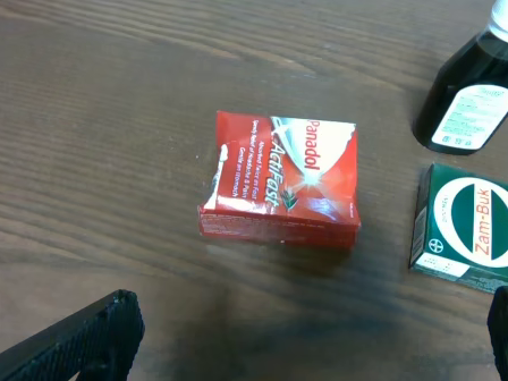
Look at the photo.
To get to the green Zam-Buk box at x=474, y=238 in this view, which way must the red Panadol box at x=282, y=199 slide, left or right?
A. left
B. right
B. right
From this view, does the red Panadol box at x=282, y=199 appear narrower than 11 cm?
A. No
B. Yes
B. Yes
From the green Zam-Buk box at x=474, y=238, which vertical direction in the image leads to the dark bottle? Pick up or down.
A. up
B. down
A. up
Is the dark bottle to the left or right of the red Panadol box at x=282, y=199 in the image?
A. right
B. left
A. right
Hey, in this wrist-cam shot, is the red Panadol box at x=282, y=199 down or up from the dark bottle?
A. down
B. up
A. down
